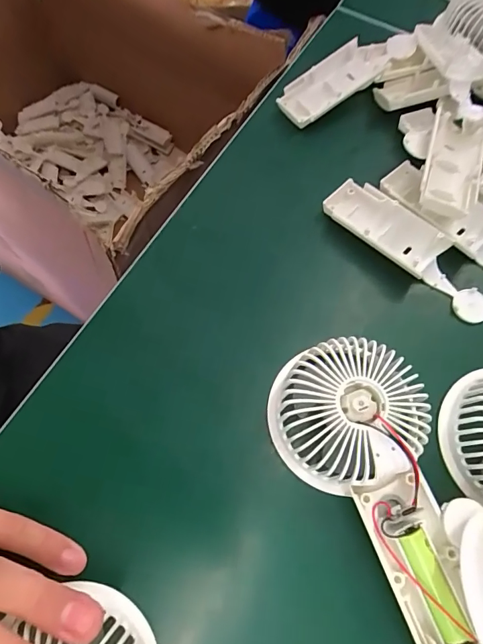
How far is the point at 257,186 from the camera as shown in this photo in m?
0.326

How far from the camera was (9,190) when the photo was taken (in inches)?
18.84

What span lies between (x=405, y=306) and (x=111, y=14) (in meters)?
0.684

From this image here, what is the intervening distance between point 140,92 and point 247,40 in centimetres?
37.3

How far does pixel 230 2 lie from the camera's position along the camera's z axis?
107.5 centimetres

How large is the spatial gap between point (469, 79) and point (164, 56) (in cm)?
51.2

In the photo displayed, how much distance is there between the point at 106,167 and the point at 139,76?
0.742 feet

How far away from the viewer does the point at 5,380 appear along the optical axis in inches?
15.23

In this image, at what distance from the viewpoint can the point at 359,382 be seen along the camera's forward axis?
22.4cm

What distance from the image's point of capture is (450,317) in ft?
0.930

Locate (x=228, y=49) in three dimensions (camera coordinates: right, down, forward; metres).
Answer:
(-0.018, -0.374, 0.568)

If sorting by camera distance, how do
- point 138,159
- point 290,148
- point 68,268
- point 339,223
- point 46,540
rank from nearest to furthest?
point 46,540, point 339,223, point 290,148, point 68,268, point 138,159

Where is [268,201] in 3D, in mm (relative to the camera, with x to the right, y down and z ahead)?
(21, -93, 320)

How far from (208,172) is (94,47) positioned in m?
0.637

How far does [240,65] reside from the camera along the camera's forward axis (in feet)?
1.916

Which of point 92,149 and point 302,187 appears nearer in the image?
point 302,187

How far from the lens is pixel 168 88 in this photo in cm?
74.4

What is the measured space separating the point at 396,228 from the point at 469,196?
5.3 centimetres

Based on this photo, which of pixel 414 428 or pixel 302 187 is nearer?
pixel 414 428

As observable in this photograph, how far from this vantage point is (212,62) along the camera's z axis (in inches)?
24.06

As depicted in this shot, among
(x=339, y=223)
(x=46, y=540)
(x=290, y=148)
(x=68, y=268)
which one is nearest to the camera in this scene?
(x=46, y=540)

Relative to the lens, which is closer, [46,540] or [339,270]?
[46,540]

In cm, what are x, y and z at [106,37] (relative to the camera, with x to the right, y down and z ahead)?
(-23.2, -49.1, 71.3)
